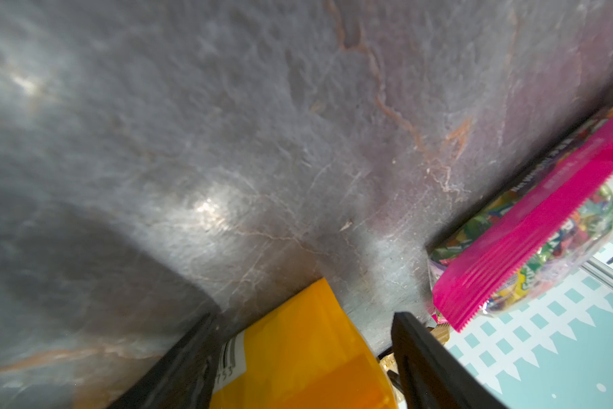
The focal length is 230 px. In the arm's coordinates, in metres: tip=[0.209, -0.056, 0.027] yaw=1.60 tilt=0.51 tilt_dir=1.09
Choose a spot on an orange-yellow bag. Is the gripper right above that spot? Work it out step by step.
Orange-yellow bag: pixel (300, 361)
Going straight down, the gripper lands at: (302, 327)
Offset right in the image ≈ -0.006 m
Offset up in the image ≈ -0.003 m
Image right, in the arm's axes = (cos(yaw), sin(yaw)) = (cos(1.60), sin(1.60)) = (-0.029, 1.000)
Image up, in the arm's axes = (-sin(yaw), cos(yaw)) = (-1.000, -0.029)
Move = offset right × image right + offset up × image up = -0.006 × (-0.029, 1.000) + (-0.003) × (-1.000, -0.029) = (0.003, -0.006) m
New position = tip + move = (0.209, -0.056) + (0.003, -0.006) = (0.212, -0.062) m
Distance to move = √(0.003² + (-0.006)²) = 0.007 m
Lined up (within 0.02 m)? 0.007 < 0.02, so yes
